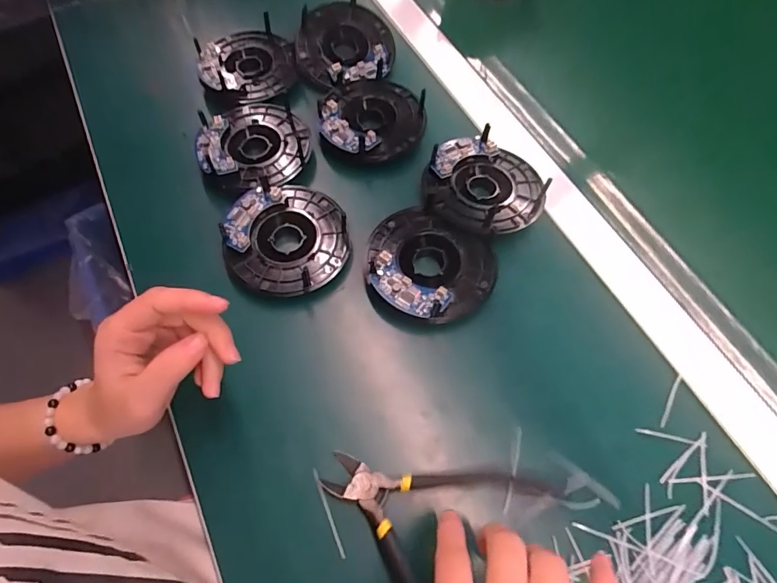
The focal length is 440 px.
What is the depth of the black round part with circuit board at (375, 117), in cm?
41.5
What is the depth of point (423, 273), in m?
0.335
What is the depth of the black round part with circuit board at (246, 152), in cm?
39.2
